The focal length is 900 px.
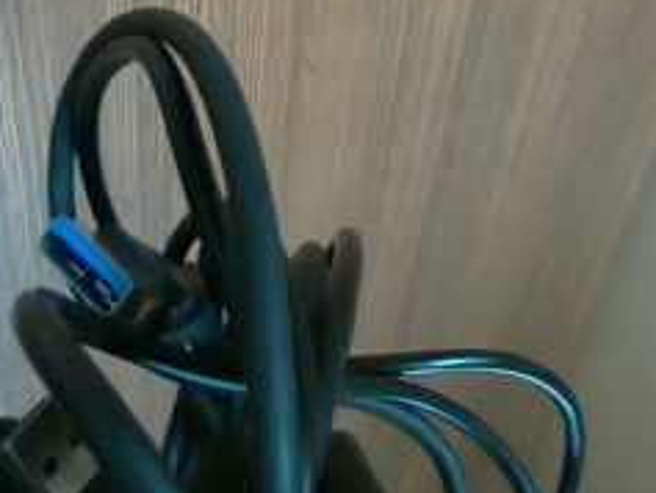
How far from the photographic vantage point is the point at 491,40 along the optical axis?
424 millimetres

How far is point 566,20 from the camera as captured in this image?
0.456m

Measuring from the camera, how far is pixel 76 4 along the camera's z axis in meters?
0.272

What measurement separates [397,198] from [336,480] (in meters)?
0.379

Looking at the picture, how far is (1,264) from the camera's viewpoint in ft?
1.046

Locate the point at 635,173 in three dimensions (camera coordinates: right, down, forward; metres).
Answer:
(0.213, -0.052, 0.631)

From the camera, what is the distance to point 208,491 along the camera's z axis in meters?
0.080

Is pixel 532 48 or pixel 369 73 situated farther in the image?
pixel 532 48

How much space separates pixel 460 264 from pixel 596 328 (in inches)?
10.76

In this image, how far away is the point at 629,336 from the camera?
746 millimetres

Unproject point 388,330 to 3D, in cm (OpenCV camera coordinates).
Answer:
(3.5, 4.9, 53.9)

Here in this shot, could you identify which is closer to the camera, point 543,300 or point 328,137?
point 328,137

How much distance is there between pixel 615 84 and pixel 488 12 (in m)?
0.156

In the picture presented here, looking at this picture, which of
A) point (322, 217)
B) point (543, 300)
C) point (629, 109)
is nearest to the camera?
point (322, 217)

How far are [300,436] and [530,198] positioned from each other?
48.4 centimetres

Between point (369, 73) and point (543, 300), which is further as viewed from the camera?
point (543, 300)

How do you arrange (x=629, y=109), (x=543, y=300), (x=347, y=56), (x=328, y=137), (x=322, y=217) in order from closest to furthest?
(x=347, y=56)
(x=328, y=137)
(x=322, y=217)
(x=629, y=109)
(x=543, y=300)

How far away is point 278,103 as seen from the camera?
35.9 cm

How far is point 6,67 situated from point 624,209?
1.635ft

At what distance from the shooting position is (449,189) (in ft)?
1.590

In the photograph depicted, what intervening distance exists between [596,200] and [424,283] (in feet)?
0.520

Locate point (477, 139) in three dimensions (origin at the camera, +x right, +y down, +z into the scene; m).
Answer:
(0.078, -0.056, 0.471)

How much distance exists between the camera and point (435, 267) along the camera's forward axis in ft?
1.735
